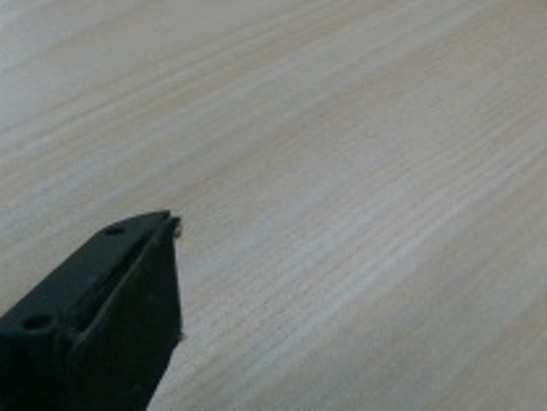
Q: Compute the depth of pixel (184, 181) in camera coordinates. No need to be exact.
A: 15cm
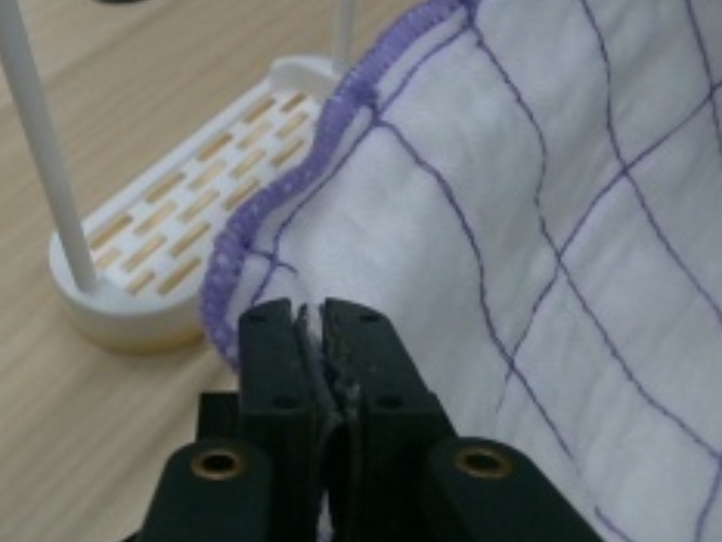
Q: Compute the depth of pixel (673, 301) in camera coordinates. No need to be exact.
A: 25cm
